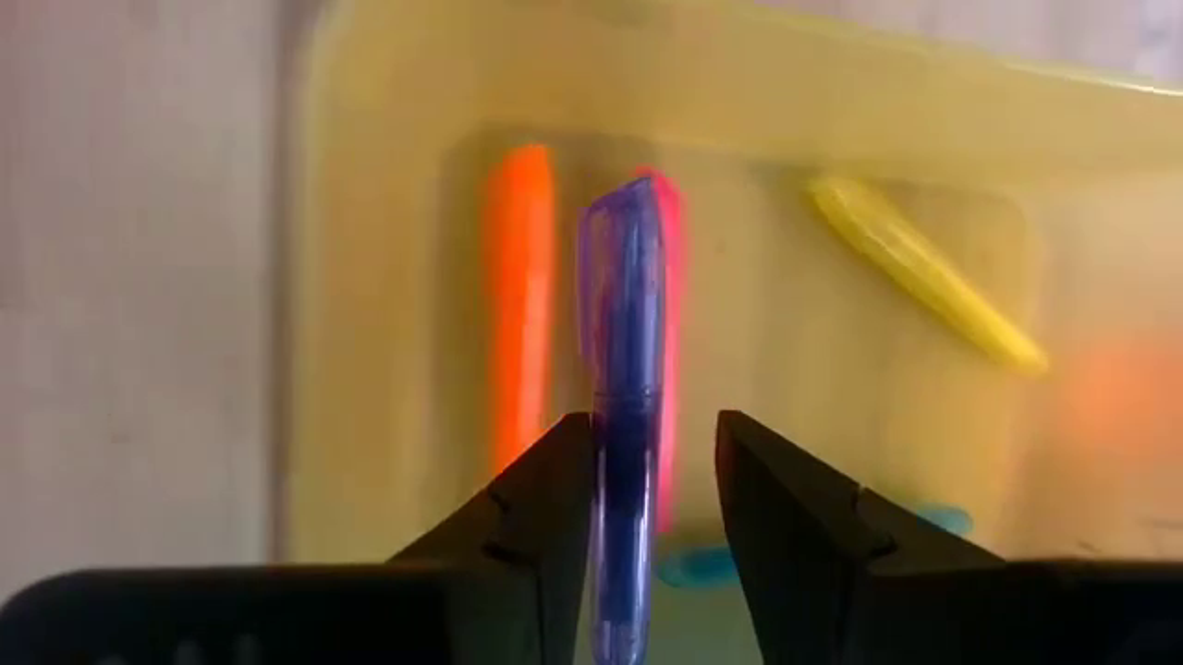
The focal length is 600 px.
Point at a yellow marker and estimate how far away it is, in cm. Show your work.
Location: (925, 278)
Edge pixels: (910, 296), (945, 255)
Size in the image = sqrt((945 - 910)^2 + (296 - 255)^2) = 54 px
Actual size: about 1.4 cm
Distance from the camera = focal length * actual size / size in the image = 600 * 1.4 / 54 = 15.6 cm
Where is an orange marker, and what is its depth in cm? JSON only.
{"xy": [522, 278], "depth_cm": 13.8}
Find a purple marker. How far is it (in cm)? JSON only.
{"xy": [623, 314], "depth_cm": 11.2}
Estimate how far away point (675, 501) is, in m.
0.159
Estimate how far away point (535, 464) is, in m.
0.083
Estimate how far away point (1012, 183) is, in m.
0.157
